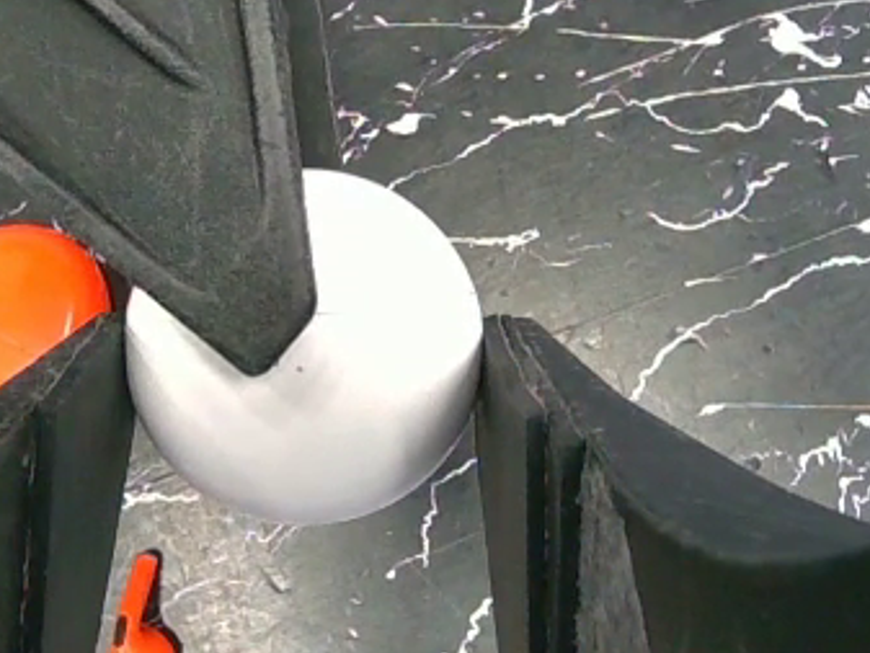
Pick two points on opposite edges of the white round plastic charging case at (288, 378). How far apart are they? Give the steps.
Physical size ≈ 4.7 cm
Edges: (172, 460), (460, 259)
Apparent size = √((460 − 172)² + (460 − 259)²) = 351 px
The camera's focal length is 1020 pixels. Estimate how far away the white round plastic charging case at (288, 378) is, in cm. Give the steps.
Distance = focal length × physical size ÷ apparent size = 1020 × 4.7 ÷ 351 = 13.7 cm
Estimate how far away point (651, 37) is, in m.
0.286
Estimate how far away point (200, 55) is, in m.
0.125
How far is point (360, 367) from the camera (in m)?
0.130
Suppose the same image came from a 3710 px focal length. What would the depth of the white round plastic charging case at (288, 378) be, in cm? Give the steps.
Distance = focal length × physical size ÷ apparent size = 3710 × 4.7 ÷ 351 = 49.7 cm
